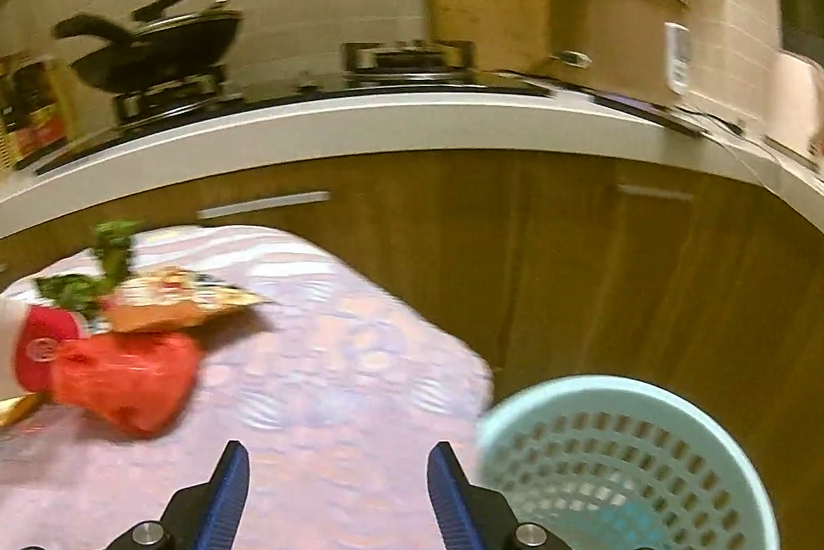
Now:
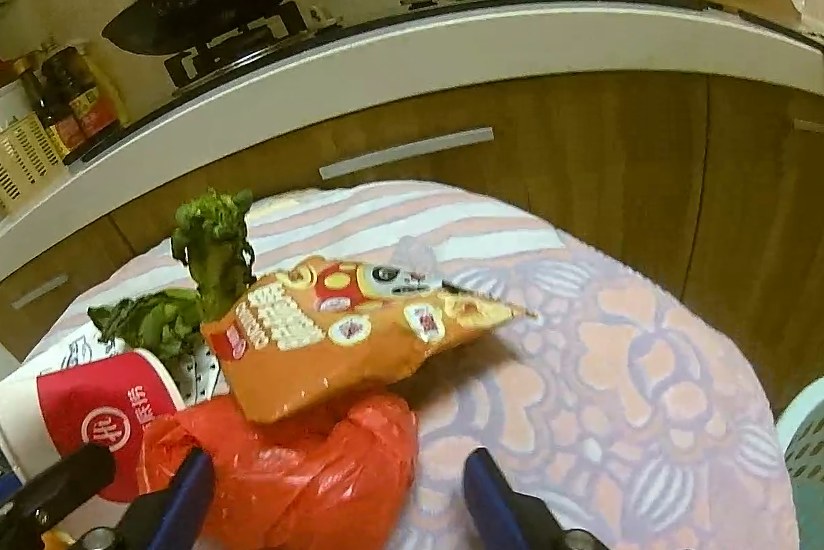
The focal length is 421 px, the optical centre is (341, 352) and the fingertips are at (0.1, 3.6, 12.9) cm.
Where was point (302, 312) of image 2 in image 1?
[149, 291]
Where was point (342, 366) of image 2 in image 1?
[159, 314]
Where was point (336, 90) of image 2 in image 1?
[219, 156]
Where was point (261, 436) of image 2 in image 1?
[121, 350]
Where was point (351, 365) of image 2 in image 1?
[163, 314]
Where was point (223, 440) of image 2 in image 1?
[101, 354]
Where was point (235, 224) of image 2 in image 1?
[126, 239]
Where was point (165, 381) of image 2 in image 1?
[75, 322]
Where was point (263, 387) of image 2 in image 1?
[121, 321]
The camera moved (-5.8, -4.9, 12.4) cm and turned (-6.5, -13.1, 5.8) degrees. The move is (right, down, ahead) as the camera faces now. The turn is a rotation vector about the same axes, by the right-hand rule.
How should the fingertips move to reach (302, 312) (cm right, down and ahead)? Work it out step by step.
Same point in image 1: (149, 291)
Lens distortion: too large to triangulate
Estimated depth ~ 15.2 cm
Right of the camera = (x - centre x) * depth / focal length = (302 - 341) * 15.2 / 421 = -1.4 cm
Down from the camera = (y - centre y) * depth / focal length = (312 - 352) * 15.2 / 421 = -1.4 cm
From the fingertips = (right, down, depth) - fingertips = (-1.4, -1.4, 15.2) - (0.1, 3.6, 12.9) = (-1.5, -5.0, 2.3) cm
Between the fingers? no
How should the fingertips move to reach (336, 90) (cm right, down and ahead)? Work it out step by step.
Same point in image 1: (219, 156)
Lens distortion: too large to triangulate
Estimated depth ~ 26.6 cm
Right of the camera ~ -0.4 cm
Down from the camera ~ -19.3 cm
From the fingertips = (right, down, depth) - fingertips = (-0.4, -19.3, 26.6) - (0.1, 3.6, 12.9) = (-0.5, -22.9, 13.7) cm
Between the fingers? no
